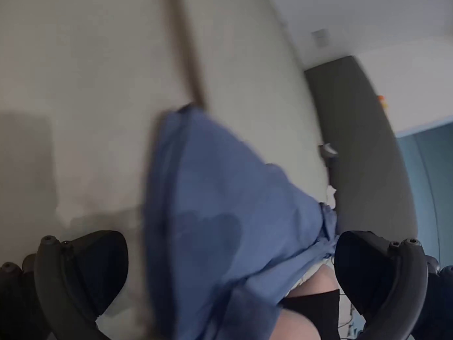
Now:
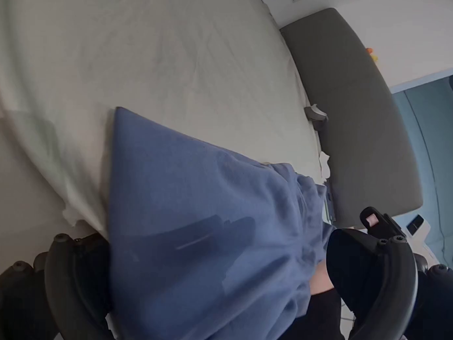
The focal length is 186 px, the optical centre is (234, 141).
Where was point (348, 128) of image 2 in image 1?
[355, 167]
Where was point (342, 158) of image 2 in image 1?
[347, 194]
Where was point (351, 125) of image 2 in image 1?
[358, 165]
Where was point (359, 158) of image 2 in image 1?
[362, 194]
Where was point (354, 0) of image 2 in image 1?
[373, 50]
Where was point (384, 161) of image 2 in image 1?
[384, 198]
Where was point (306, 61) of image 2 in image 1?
[324, 103]
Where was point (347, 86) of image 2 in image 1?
[358, 129]
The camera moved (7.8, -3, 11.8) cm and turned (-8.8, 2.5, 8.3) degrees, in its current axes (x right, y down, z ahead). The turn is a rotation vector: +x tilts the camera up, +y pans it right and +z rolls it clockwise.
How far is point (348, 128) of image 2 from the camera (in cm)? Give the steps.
Match in image 1: (355, 167)
Lens distortion: too large to triangulate
Depth ≈ 86.2 cm
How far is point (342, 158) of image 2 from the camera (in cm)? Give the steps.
Match in image 1: (347, 194)
Lens distortion: too large to triangulate
Depth ≈ 84.9 cm
